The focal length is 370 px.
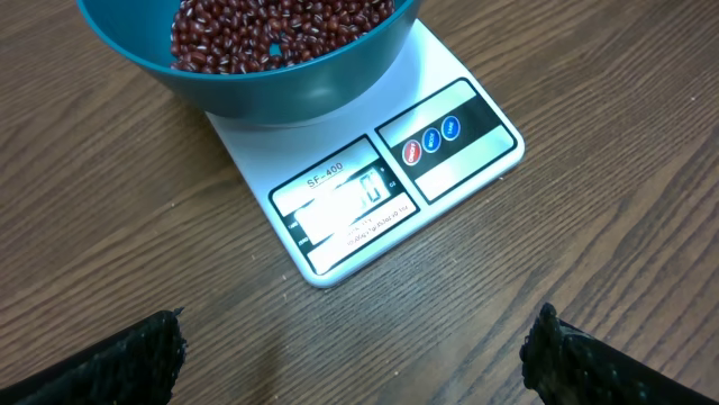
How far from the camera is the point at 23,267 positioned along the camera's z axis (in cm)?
22.0

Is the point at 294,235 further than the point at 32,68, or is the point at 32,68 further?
the point at 32,68

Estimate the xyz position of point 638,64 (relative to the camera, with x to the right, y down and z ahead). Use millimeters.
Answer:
(192, -96, 249)

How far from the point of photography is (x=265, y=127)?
0.729ft

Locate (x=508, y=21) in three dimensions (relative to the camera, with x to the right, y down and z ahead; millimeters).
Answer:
(110, -135, 268)

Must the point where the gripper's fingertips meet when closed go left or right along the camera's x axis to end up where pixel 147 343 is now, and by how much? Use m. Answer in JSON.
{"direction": "left", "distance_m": 0.047}

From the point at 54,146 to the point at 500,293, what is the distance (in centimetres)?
30.6

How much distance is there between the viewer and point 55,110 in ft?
0.855

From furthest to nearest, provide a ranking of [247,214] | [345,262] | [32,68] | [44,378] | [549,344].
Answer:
[32,68]
[247,214]
[345,262]
[549,344]
[44,378]

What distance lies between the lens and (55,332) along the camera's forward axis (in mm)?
205

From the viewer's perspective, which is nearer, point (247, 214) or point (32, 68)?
point (247, 214)

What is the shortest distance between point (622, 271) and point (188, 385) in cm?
24.5

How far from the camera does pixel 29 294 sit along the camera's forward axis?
21.4 cm

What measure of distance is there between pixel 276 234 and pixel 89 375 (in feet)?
0.508

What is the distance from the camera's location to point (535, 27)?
26.5 centimetres

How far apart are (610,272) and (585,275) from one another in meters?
0.014

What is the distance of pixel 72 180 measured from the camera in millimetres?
239

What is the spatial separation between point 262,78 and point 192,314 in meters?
0.142

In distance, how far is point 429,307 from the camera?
200 millimetres

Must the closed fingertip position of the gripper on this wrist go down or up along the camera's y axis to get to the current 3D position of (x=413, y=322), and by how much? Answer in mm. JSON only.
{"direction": "down", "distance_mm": 30}

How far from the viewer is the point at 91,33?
11.26 inches

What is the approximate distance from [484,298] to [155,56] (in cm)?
22.1

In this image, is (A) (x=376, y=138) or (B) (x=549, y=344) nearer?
(B) (x=549, y=344)

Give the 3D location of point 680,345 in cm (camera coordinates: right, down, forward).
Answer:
(16.5, 7.3, 18.6)

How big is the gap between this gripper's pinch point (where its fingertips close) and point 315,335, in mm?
111

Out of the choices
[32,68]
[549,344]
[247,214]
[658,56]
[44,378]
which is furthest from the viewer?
[32,68]

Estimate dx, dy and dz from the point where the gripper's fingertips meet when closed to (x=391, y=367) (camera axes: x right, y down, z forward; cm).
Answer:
(1.7, 5.1, 9.5)
